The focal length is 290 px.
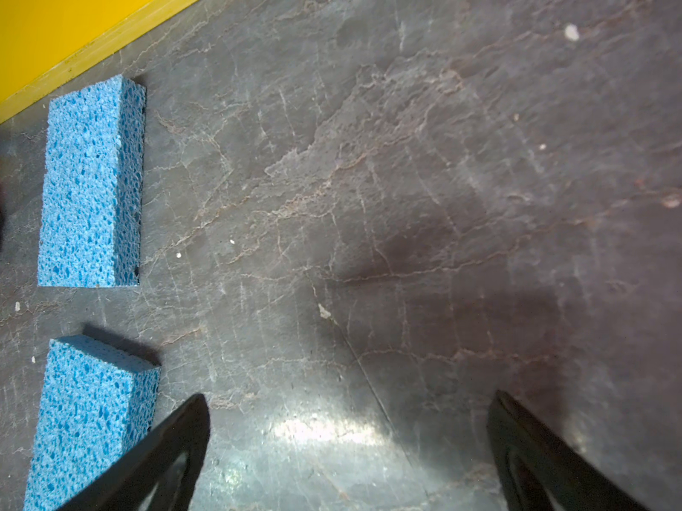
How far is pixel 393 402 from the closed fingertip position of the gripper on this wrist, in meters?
0.03

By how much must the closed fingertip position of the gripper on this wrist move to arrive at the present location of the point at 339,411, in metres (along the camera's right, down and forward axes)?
(-0.001, 0.016, 0.032)

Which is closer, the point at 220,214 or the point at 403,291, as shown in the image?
the point at 403,291

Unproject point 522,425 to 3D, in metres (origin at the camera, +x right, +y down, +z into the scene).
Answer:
(0.049, 0.043, 0.078)

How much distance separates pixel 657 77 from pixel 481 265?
0.08 metres

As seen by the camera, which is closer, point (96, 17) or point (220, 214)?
point (220, 214)

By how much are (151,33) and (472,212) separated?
223 millimetres

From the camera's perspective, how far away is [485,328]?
0.356 feet

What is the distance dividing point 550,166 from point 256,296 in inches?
5.33

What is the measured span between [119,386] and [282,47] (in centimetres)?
18.8

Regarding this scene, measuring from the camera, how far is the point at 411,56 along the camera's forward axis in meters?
0.12

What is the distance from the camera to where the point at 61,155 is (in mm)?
189

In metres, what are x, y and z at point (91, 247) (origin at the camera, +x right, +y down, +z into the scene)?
(-0.148, -0.005, 0.172)

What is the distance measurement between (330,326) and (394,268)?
38 mm

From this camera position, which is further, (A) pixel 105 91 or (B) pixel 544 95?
(A) pixel 105 91

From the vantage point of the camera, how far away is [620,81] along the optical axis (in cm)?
9.7

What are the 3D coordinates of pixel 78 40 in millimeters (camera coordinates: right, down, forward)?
(-177, -136, 192)

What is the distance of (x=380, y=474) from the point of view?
120 millimetres

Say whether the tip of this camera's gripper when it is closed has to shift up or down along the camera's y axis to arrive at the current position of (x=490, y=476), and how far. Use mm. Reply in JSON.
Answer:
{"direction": "down", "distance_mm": 27}

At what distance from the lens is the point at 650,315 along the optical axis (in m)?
0.09

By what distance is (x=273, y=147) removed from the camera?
14.7 centimetres

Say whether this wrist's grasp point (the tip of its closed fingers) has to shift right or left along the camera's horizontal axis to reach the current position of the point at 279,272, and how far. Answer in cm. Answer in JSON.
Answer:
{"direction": "left", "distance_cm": 3.0}

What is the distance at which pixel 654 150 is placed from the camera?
93 millimetres

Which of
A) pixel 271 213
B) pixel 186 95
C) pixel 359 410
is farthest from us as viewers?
pixel 186 95

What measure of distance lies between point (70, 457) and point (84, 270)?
0.10m

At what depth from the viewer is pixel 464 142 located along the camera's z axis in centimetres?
11.4

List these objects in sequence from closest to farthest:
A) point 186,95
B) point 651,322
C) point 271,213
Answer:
1. point 651,322
2. point 271,213
3. point 186,95
